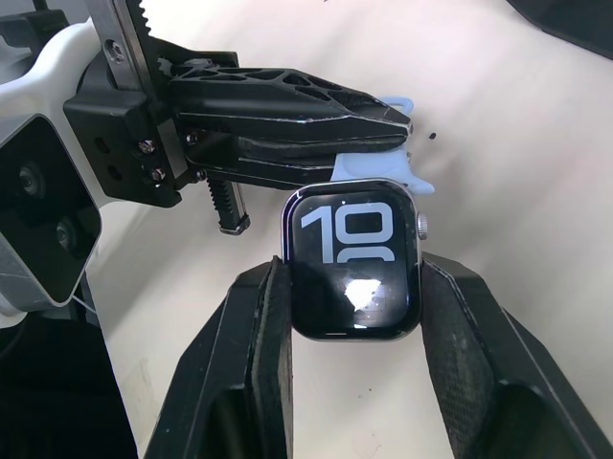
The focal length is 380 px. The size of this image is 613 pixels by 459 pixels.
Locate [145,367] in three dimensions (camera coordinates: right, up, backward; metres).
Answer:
(-0.100, -0.087, -0.231)

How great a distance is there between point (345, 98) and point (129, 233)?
227 mm

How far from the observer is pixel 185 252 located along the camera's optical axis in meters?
0.236

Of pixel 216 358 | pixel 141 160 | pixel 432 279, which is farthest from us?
pixel 141 160

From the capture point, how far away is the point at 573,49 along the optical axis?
15.1cm

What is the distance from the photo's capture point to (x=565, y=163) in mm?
139

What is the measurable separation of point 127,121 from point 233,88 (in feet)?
0.103

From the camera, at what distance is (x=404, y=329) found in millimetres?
90

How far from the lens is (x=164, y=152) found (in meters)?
0.118

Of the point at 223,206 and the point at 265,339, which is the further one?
the point at 223,206

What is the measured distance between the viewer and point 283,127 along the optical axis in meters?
0.106

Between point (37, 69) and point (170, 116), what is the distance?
0.037 metres

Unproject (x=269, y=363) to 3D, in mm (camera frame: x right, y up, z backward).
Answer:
(-6, -22, -61)

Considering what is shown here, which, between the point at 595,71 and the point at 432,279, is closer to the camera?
the point at 432,279

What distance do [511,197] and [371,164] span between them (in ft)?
0.238

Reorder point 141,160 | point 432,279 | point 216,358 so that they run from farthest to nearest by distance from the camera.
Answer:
point 141,160
point 432,279
point 216,358

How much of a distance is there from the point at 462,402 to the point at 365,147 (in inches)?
2.66

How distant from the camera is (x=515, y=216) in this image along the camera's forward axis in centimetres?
14.2

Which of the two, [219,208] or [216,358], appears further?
[219,208]

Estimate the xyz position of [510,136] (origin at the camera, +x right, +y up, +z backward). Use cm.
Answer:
(8.3, 3.7, -15.2)

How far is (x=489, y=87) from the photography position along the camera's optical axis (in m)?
0.163

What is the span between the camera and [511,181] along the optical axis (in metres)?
0.147

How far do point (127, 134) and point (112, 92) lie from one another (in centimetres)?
1.4
